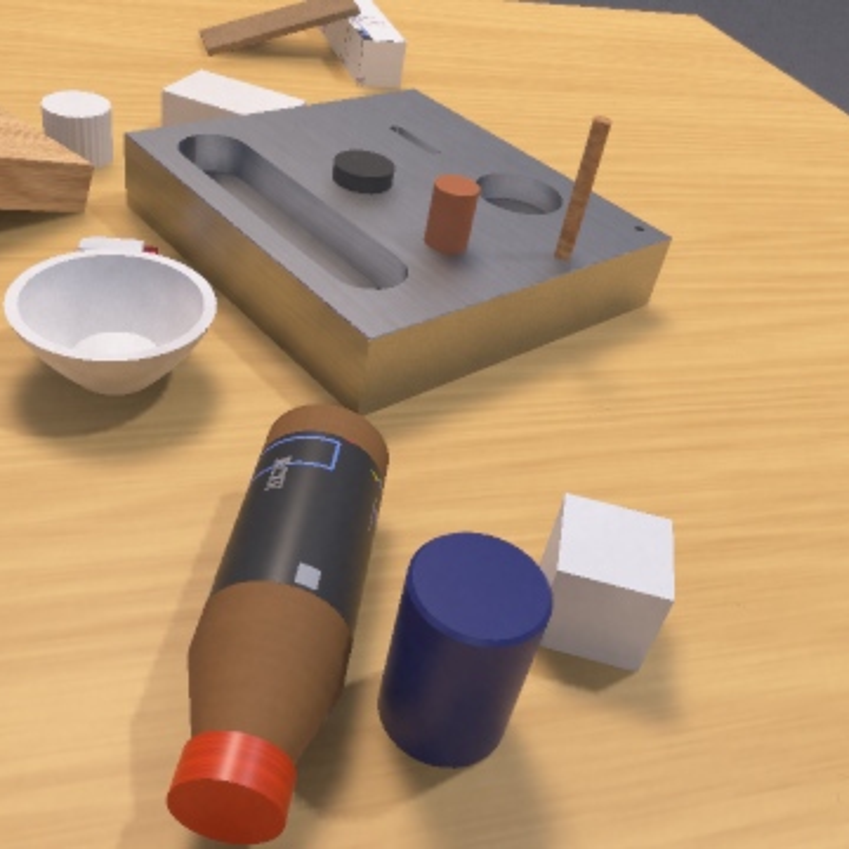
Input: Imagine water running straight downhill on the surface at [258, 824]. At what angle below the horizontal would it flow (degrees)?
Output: 90
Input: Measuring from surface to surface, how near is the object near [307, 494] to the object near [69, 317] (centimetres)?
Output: 5.2
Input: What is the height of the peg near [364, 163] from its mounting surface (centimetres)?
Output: 0.9
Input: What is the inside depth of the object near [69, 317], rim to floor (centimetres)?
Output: 2.8
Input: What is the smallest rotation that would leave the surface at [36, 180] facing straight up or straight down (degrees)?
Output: 90
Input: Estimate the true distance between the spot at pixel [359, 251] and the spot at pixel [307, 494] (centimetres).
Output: 18.3
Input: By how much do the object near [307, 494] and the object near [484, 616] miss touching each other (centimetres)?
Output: 1.1
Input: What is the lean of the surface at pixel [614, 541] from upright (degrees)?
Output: 90
